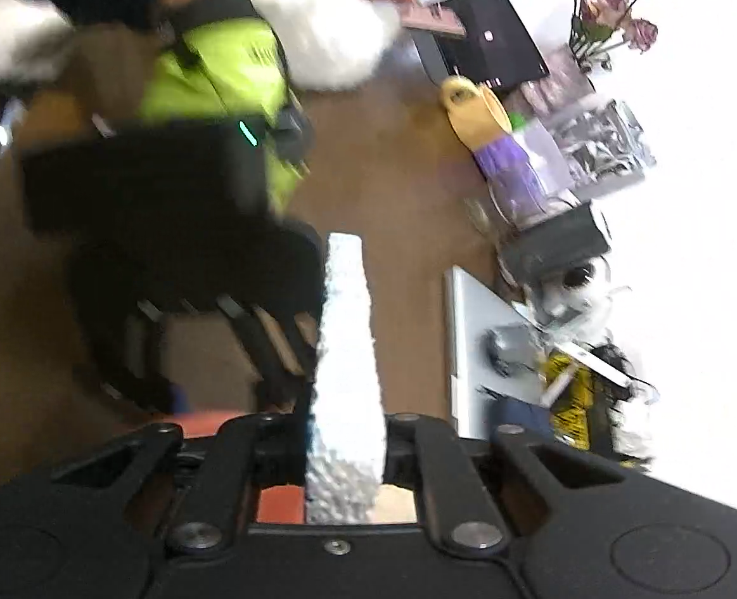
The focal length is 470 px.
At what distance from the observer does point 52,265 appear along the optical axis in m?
0.227

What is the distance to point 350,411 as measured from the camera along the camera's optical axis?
86mm

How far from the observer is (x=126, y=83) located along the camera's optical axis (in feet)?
0.983

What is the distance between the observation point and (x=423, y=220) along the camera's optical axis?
58.7 centimetres

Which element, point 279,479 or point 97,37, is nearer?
point 279,479

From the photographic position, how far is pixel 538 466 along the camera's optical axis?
3.02 inches

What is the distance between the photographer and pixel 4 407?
184 millimetres

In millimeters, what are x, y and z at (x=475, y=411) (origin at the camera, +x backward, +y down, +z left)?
(-494, 121, -118)

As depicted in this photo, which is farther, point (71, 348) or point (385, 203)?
point (385, 203)

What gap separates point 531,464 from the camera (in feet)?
0.253

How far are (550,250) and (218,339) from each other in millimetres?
500

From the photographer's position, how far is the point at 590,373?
25.95 inches

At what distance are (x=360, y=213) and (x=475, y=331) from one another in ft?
0.644

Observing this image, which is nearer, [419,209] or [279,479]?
[279,479]

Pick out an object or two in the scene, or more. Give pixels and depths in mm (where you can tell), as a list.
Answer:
- green glove (216,70)
- bowl (210,421)
- laptop (482,355): 543 mm
- white textured sponge (346,355)

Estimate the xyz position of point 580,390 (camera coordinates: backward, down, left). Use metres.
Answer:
(-0.654, 0.136, -0.322)

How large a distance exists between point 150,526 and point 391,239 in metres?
0.466

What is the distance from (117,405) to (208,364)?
7.2 centimetres
